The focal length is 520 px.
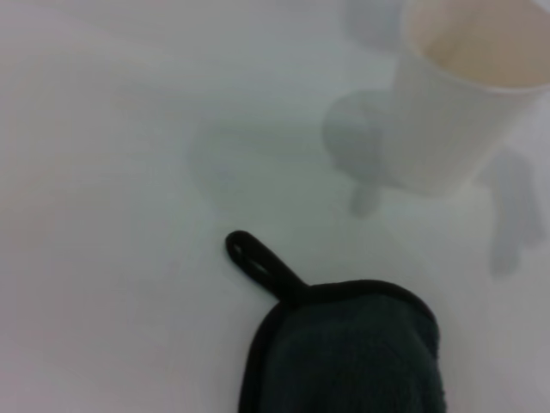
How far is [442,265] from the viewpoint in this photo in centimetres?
24.6

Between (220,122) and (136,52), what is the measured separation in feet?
0.24

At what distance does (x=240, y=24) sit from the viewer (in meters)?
0.33

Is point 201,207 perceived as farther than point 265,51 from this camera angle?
No

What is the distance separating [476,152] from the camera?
238 mm

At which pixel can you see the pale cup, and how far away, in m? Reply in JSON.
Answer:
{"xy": [460, 95], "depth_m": 0.202}

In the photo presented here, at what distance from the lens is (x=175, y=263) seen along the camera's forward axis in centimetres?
23.5

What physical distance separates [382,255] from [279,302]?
0.182ft

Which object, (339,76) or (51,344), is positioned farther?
(339,76)

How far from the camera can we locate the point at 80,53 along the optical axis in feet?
1.00

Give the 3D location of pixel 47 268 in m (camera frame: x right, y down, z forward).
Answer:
(-0.096, 0.026, 0.229)

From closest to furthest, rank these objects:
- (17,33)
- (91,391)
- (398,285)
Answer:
1. (91,391)
2. (398,285)
3. (17,33)

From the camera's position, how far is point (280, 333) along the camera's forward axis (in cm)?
21.3

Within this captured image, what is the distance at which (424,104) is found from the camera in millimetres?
218

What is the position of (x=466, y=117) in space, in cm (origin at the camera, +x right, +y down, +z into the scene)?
(7.9, -3.7, 21.2)

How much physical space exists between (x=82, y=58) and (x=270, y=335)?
19.6 centimetres

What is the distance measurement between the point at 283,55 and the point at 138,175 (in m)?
0.12

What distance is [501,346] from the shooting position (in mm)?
226
